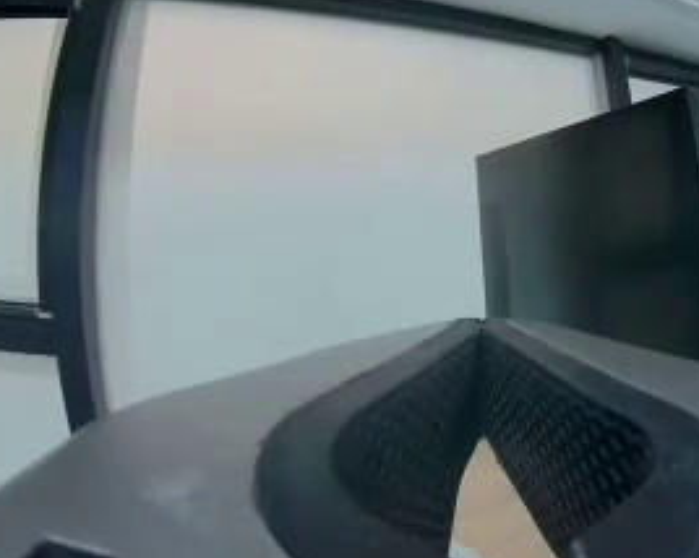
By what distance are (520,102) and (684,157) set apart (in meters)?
1.015

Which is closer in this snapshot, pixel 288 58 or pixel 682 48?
pixel 288 58

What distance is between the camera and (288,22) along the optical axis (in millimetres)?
919

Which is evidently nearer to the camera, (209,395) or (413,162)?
(209,395)

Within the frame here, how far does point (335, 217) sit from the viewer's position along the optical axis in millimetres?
1009

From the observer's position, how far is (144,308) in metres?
0.968

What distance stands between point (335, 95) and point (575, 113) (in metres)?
0.832

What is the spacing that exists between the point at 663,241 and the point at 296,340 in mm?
882

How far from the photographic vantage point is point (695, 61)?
1.159 m

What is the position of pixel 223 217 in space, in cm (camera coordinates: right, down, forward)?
(-30.3, -13.3, 96.7)

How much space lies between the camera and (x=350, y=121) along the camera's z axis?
0.984 metres

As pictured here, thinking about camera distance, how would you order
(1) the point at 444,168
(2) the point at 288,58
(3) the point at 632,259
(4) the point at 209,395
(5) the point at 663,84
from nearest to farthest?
(4) the point at 209,395, (3) the point at 632,259, (2) the point at 288,58, (1) the point at 444,168, (5) the point at 663,84

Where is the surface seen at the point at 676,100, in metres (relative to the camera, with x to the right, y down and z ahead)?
(0.237, -0.116, 0.201)

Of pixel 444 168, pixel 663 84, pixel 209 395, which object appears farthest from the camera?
pixel 663 84

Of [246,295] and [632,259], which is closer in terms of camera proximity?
[632,259]

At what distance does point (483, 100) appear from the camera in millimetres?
1041

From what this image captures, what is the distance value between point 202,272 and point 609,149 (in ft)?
2.968

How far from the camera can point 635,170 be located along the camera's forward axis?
256 mm

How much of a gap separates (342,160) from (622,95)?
3.494 feet

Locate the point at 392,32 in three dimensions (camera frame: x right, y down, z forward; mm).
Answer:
(92, -684, 966)

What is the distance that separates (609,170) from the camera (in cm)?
28.5

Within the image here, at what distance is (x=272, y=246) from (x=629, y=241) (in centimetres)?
82.8

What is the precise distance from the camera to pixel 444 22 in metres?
0.960
